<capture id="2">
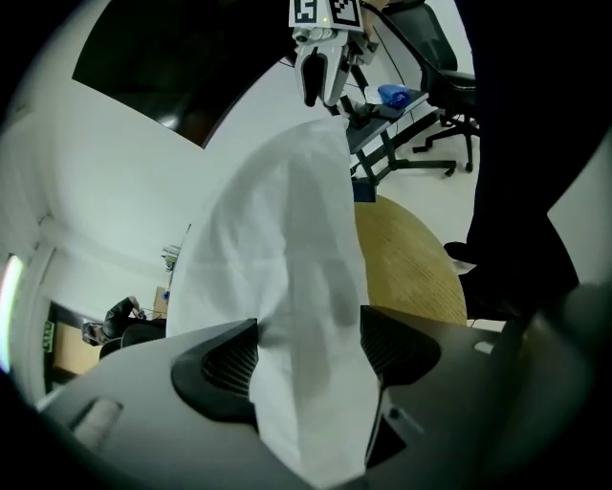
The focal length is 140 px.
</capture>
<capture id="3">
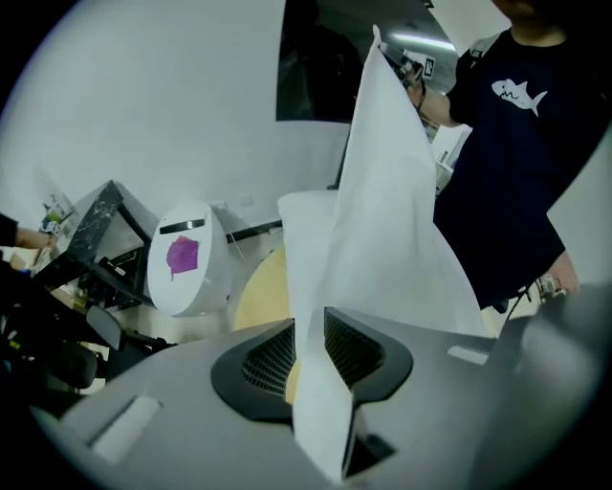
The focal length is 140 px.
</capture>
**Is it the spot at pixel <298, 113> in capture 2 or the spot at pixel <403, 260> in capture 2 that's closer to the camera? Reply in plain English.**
The spot at pixel <403, 260> in capture 2, it seems.

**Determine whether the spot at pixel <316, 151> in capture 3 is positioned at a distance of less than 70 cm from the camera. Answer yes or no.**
no

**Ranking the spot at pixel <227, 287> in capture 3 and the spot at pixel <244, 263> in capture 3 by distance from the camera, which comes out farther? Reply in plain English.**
The spot at pixel <244, 263> in capture 3 is the more distant one.

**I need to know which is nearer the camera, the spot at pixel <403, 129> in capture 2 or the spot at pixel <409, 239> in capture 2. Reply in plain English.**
The spot at pixel <409, 239> in capture 2, I think.

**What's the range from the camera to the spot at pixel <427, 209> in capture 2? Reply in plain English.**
73.6 cm or so.

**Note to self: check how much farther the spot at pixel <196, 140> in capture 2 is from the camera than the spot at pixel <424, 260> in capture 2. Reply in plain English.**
The spot at pixel <196, 140> in capture 2 is 19.8 cm farther back.

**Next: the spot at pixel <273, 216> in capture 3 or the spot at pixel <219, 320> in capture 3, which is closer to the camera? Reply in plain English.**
The spot at pixel <219, 320> in capture 3 is the nearer one.

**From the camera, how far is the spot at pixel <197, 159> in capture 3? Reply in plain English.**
I'd estimate 61.9 cm.

